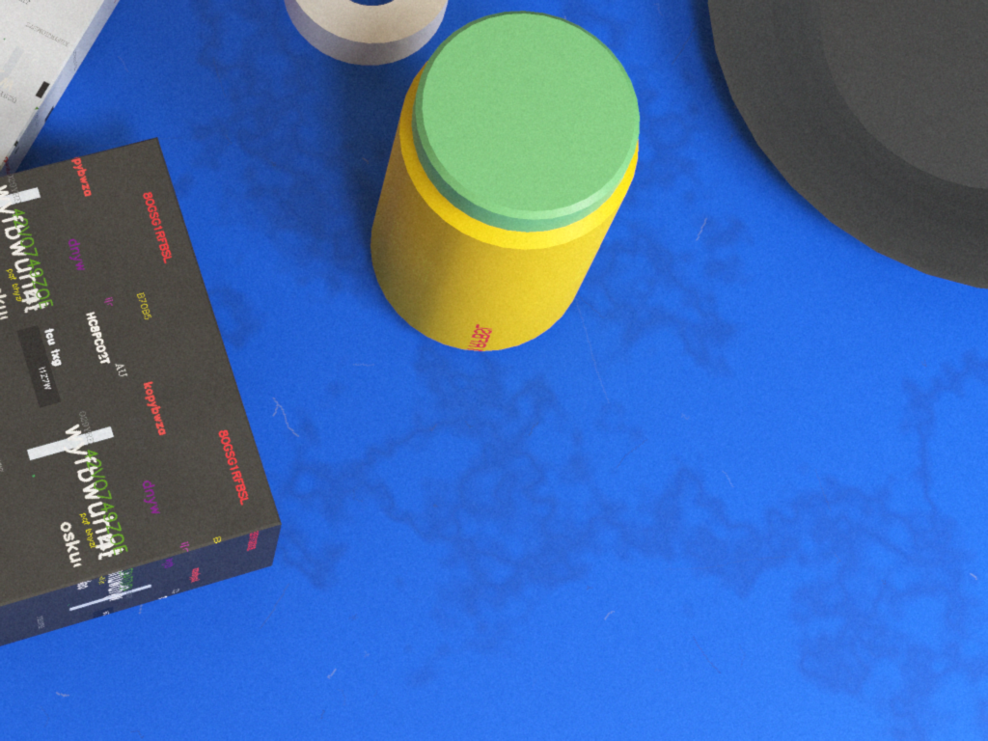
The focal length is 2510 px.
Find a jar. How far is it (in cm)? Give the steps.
Pixel: (504, 178)
Opposite edges: (391, 152), (617, 210)
Apparent span = √((617 - 391)² + (210 - 152)²) = 233 px
Physical span ≈ 7.6 cm
Depth = focal length · physical span / apparent span = 2510 · 7.6 / 233 = 81.9 cm
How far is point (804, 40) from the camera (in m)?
0.951
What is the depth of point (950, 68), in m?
0.959
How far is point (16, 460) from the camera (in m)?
0.806
